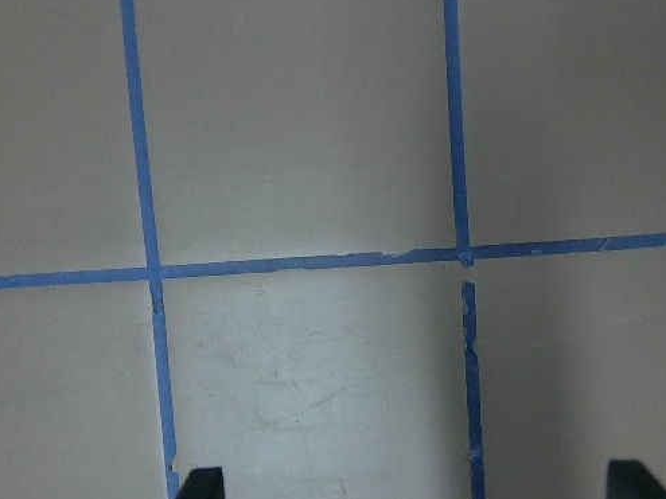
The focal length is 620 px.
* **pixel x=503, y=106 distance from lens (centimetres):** 46.0
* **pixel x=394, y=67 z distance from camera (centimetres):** 46.5
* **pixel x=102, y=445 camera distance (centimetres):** 50.8
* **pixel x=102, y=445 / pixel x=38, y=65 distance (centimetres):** 30.2
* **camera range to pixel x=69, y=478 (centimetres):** 51.3
